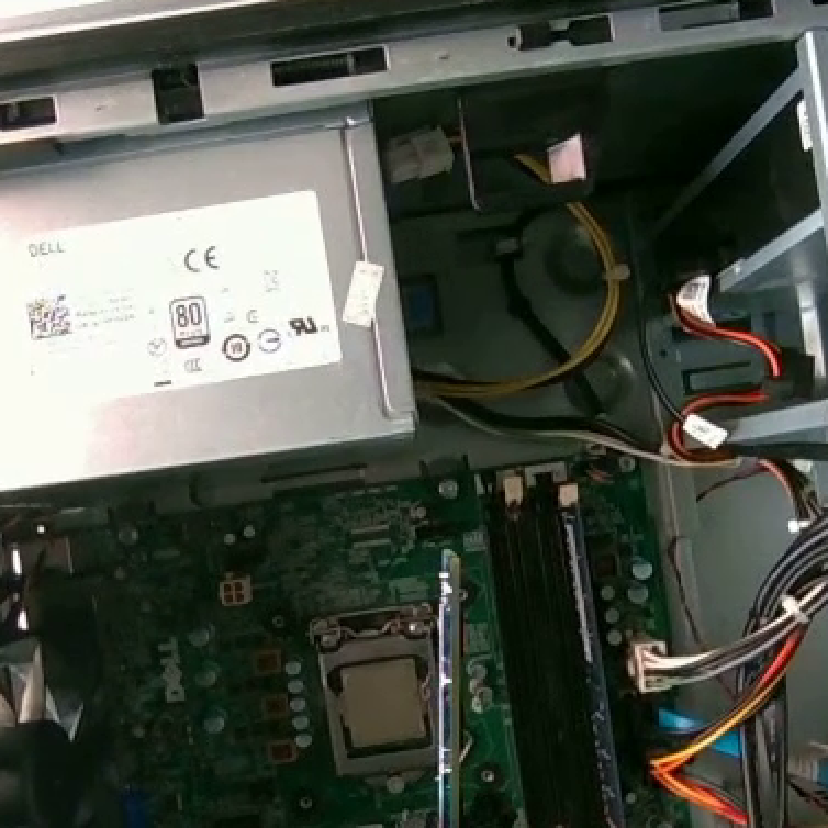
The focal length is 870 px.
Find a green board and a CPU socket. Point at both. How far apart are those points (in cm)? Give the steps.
Green board: pixel (211, 598), depth: about 35.3 cm
CPU socket: pixel (372, 653), depth: about 34.9 cm
Offset in the image plane: about 6.8 cm
Depth offset = 35.3 - 34.9 = 0.4 cm
Straight-line distance = sqrt(offset in the image plane^2 + depth offset^2) = sqrt(6.8^2 + 0.4^2) = 6.8 cm
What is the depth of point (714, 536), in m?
0.37
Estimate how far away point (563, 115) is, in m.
0.21
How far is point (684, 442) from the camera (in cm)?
33.0
